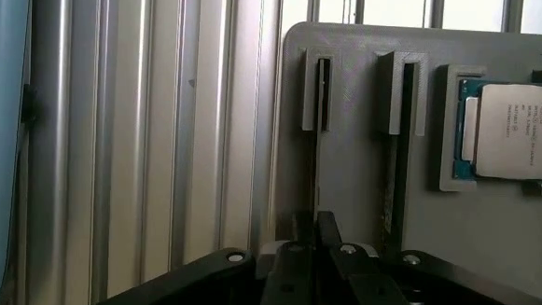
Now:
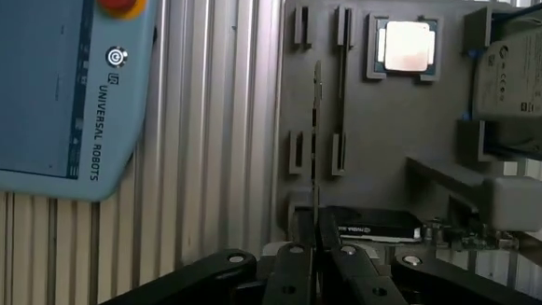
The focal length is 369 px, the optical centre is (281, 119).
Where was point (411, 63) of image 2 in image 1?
[527, 166]
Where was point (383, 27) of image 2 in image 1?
[474, 94]
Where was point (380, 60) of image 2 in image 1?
[465, 157]
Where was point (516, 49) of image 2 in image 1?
out of view
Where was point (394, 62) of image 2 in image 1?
[493, 164]
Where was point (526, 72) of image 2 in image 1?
out of view
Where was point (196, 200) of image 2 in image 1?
out of view
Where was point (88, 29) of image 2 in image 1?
out of view
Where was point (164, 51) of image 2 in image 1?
[64, 127]
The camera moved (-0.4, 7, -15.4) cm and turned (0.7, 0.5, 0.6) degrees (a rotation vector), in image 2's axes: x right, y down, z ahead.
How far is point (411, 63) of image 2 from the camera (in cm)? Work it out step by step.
In image 1: (527, 166)
Lens distortion: small
Without the rotation = (527, 166) rotated by (-0.7, -0.5, -0.6) degrees = (523, 168)
Shift in x = 523 - 411 = 112 px
Pixels from centre = 523 - 281 = 242 px
Depth = (focal length * move right - pixels from centre * move ahead) / shift = (369 * (-0.4) - 242 * (-15.4)) / 112 = (-147.6 - (-3726.8)) / 112 = 3579.2 / 112 = 32.0 cm
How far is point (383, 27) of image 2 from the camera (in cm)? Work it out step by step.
In image 1: (474, 94)
Lens distortion: small
Without the rotation = (474, 94) rotated by (-0.7, -0.5, -0.6) degrees = (470, 97)
Shift in x = 470 - 383 = 87 px
Pixels from centre = 470 - 281 = 189 px
Depth = (focal length * move right - pixels from centre * move ahead) / shift = (369 * (-0.4) - 189 * (-15.4)) / 87 = (-147.6 - (-2910.6)) / 87 = 2763 / 87 = 31.8 cm
